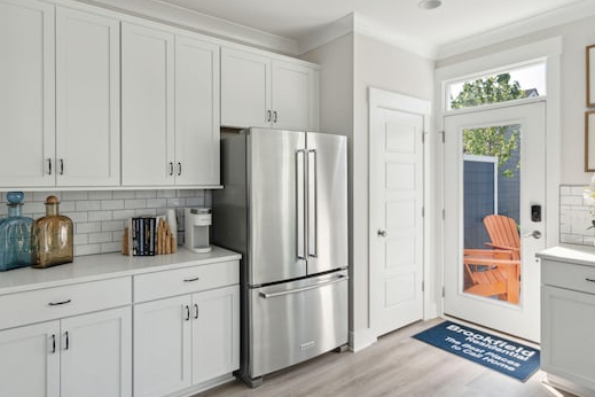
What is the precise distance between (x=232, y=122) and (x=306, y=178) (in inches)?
28.9

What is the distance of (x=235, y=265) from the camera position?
2.66 meters

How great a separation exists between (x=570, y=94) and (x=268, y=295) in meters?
2.75

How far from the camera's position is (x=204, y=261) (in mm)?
2516

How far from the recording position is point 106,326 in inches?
85.7

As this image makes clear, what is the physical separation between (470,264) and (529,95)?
1596 millimetres

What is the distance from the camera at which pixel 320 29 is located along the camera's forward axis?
10.9 feet

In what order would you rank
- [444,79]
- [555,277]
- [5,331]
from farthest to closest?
[444,79] → [555,277] → [5,331]

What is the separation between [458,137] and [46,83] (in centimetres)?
330

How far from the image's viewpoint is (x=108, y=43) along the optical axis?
7.88 feet

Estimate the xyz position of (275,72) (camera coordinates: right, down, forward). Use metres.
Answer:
(-0.18, -1.05, 3.15)

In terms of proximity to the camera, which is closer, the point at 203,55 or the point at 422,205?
the point at 203,55

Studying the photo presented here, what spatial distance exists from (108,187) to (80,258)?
534 mm

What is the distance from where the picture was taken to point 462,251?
3.64 metres

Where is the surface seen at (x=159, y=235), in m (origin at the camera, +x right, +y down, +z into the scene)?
(-0.95, 0.26, 2.67)

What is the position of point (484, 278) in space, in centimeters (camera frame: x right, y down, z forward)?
(174, 74, 351)

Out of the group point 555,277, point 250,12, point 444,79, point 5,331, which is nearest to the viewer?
point 5,331

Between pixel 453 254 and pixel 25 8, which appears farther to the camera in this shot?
pixel 453 254

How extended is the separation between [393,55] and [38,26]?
2.67 meters

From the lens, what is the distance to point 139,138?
254cm

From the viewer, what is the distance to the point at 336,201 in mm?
2998

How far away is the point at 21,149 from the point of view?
2165mm

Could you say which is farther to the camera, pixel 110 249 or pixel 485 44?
pixel 485 44
